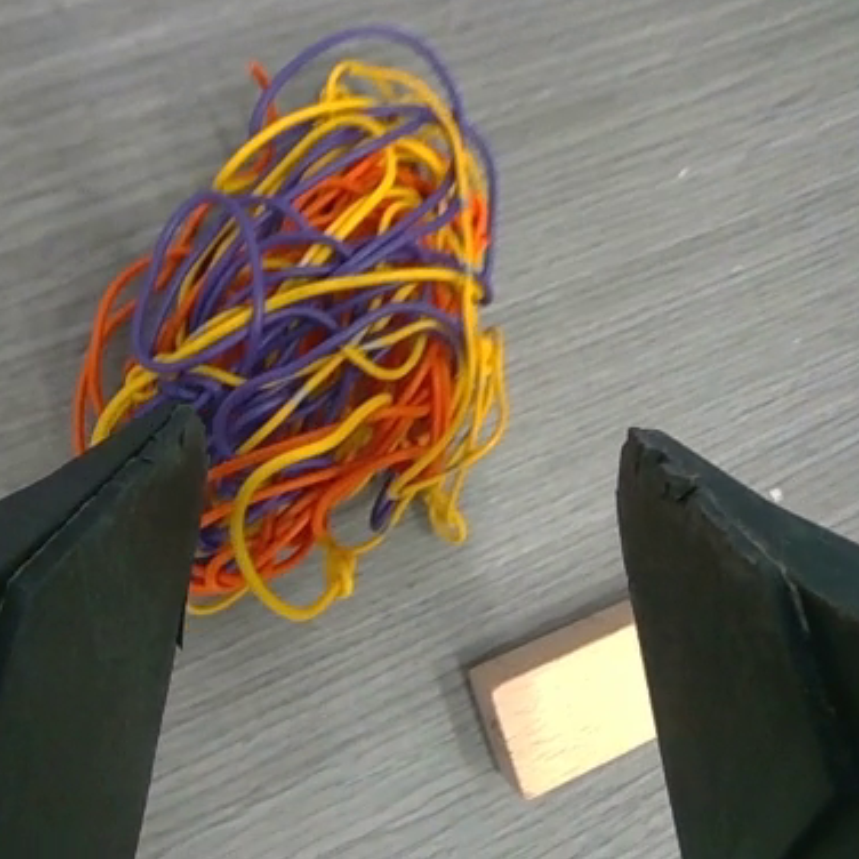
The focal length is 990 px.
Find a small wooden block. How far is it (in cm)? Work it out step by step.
Location: (565, 688)
Opposite edges: (542, 636), (599, 765)
Apparent size = √((599 − 542)² + (765 − 636)²) = 141 px
Actual size ≈ 2.8 cm
Distance = focal length × actual size ÷ apparent size = 990 × 2.8 ÷ 141 = 19.7 cm
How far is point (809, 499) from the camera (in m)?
0.234
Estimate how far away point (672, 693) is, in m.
0.115
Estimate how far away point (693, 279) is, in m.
0.229
